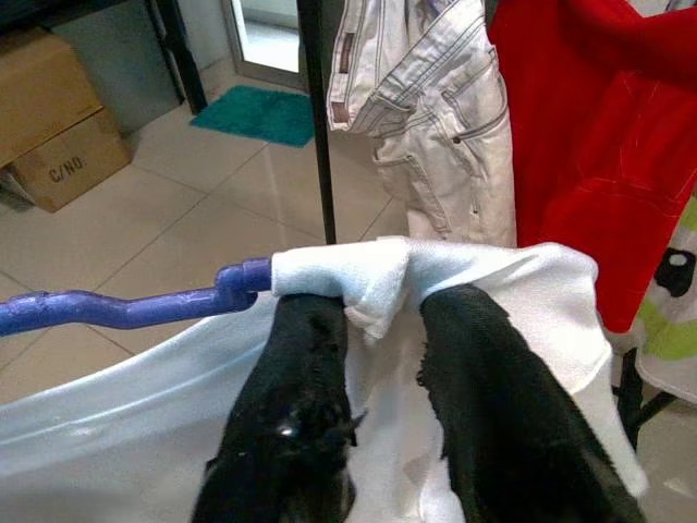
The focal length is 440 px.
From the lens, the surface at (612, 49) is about 42 centimeters away.
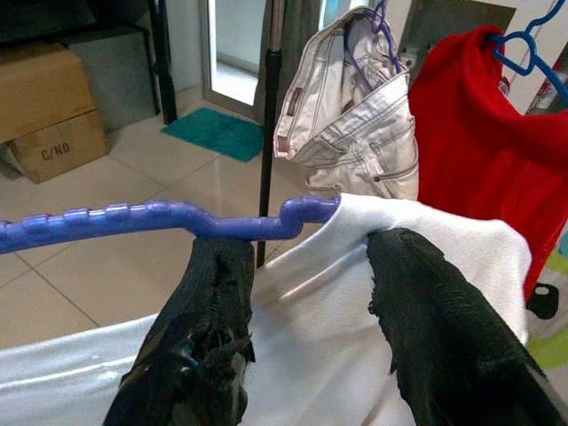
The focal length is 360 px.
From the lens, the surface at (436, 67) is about 61 centimeters away.
